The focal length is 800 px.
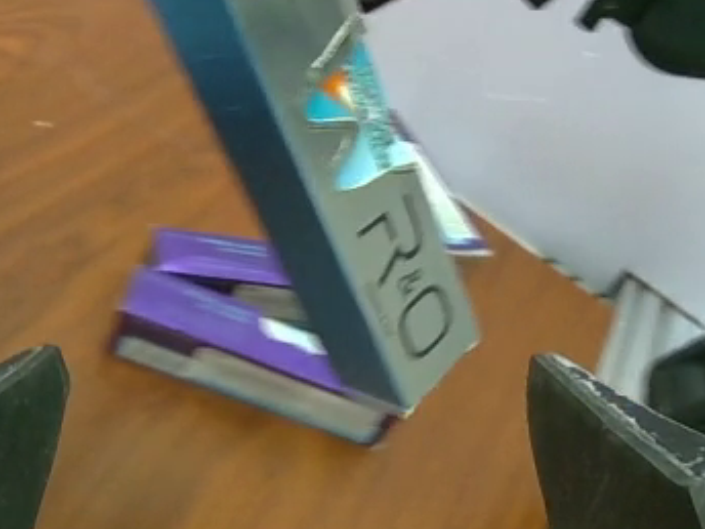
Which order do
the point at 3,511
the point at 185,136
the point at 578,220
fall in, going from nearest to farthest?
the point at 3,511 < the point at 185,136 < the point at 578,220

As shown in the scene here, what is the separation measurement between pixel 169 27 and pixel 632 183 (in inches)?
24.13

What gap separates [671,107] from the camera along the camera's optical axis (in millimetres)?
717

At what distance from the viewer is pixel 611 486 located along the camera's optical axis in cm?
10.6

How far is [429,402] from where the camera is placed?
58.6cm

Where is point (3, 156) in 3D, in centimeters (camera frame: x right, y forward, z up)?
(-25.2, 56.6, 7.8)

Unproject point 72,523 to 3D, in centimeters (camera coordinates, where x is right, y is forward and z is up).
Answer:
(-14.6, 41.5, -13.5)

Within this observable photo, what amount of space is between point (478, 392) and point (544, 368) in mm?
487

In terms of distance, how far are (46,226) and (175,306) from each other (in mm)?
129

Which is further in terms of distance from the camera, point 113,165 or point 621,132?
point 621,132

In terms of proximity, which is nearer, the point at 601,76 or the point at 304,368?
the point at 304,368

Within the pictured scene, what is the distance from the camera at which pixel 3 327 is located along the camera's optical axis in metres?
0.475

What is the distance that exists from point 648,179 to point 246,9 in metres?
0.608

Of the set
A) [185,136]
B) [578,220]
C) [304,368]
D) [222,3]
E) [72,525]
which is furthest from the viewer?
[578,220]

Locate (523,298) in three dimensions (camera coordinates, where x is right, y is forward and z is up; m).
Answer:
(0.153, 0.724, -0.030)

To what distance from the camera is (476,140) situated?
2.661ft

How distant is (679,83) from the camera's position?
70.3 centimetres

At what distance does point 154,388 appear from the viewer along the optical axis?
49.1 centimetres

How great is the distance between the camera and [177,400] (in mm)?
492

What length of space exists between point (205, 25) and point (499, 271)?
1.748 ft

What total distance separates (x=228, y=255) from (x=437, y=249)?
255 mm

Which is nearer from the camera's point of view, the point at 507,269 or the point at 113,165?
the point at 113,165

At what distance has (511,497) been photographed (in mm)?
558
